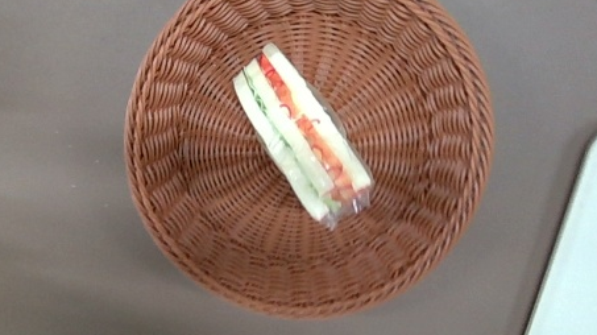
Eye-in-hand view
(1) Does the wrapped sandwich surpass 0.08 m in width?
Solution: no
